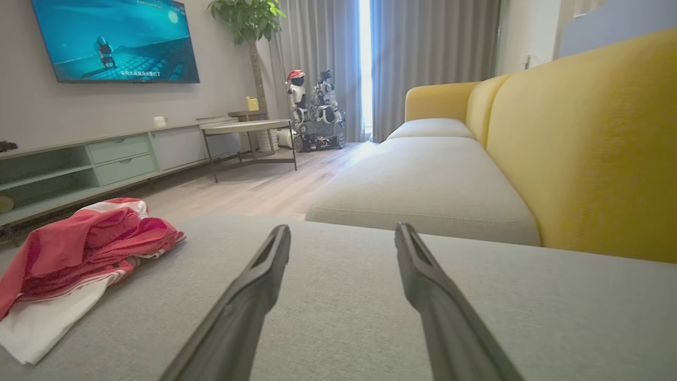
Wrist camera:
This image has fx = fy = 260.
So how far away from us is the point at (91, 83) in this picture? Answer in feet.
6.1 feet
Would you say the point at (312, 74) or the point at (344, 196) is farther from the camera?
The point at (312, 74)
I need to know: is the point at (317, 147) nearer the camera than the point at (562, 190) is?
Nope
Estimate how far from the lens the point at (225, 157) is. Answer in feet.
9.9 feet
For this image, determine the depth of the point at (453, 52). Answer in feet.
10.1 feet
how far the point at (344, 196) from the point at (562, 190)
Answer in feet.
1.5 feet
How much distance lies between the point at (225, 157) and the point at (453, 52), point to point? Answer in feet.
9.8 feet
